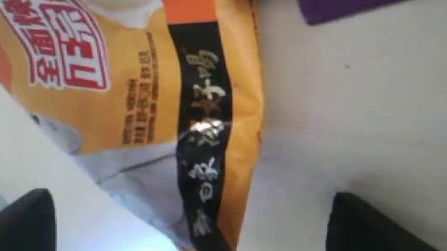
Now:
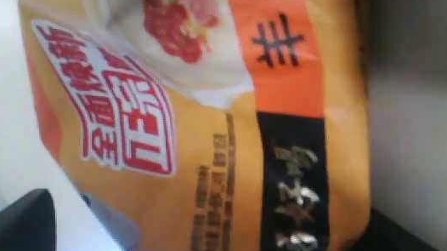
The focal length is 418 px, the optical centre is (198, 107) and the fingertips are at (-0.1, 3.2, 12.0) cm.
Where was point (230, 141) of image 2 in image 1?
[153, 56]
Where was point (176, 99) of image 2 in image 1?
[104, 24]
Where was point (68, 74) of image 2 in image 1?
[10, 10]
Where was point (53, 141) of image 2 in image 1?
[4, 75]
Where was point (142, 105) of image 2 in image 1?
[77, 33]
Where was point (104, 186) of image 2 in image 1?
[50, 105]
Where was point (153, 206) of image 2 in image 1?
[89, 116]
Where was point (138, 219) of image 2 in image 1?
[79, 126]
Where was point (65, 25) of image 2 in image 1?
out of view
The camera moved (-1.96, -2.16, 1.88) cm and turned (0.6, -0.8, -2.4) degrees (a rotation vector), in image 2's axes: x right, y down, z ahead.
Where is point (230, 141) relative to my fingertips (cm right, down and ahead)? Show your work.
In image 1: (153, 56)
Lens distortion: small
With the camera's turn undone = (153, 56) rotated by (-0.6, 0.8, 2.4) degrees = (161, 59)
Disparity in y = 59 - 141 = -82 px
Pixels from centre = 59 - 107 = -48 px
Depth = (focal length * move down - pixels from centre * move ahead) / disparity = (418 * (-2.16) - (-48) * 1.88) / (-82) = (-902.88 - (-90.24)) / (-82) = -812.64 / (-82) = 9.9 cm
Right of the camera = (x - centre x) * depth / focal length = (230 - 198) * 9.9 / 418 = 0.8 cm
Down from the camera = (y - centre y) * depth / focal length = (141 - 107) * 9.9 / 418 = 0.8 cm
From the fingertips = (right, down, depth) - fingertips = (0.8, 0.8, 9.9) - (-0.1, 3.2, 12.0) = (0.9, -2.4, -2.1) cm
Between the fingers? no
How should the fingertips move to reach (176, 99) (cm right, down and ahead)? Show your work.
In image 1: (104, 24)
Lens distortion: small
With the camera's turn undone = (104, 24) rotated by (-0.6, 0.8, 2.4) degrees = (114, 25)
Disparity in y = 25 - 99 = -74 px
Pixels from centre = 25 - 107 = -82 px
Depth = (focal length * move down - pixels from centre * move ahead) / disparity = (418 * (-2.16) - (-82) * 1.88) / (-74) = (-902.88 - (-154.16)) / (-74) = -748.72 / (-74) = 10.1 cm
Right of the camera = (x - centre x) * depth / focal length = (176 - 198) * 10.1 / 418 = -0.5 cm
Down from the camera = (y - centre y) * depth / focal length = (99 - 107) * 10.1 / 418 = -0.2 cm
From the fingertips = (right, down, depth) - fingertips = (-0.5, -0.2, 10.1) - (-0.1, 3.2, 12.0) = (-0.4, -3.4, -1.9) cm
Between the fingers? no
